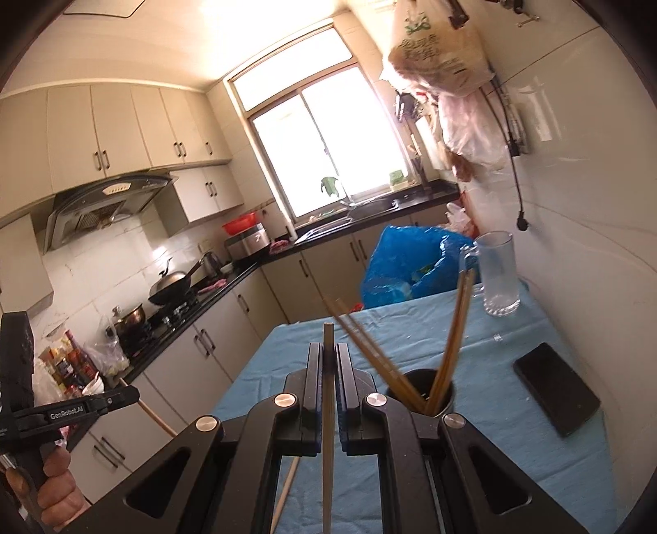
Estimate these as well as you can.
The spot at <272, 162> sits 2104 millimetres from the camera.
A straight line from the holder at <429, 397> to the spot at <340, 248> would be 1389 millimetres long.
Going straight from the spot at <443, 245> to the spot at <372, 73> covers 1757 millimetres.
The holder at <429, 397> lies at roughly 254 millimetres from the camera.
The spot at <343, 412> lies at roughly 75 millimetres from the camera.
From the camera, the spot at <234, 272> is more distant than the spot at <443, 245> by 1073 millimetres.
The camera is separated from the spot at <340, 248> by 1596 millimetres.
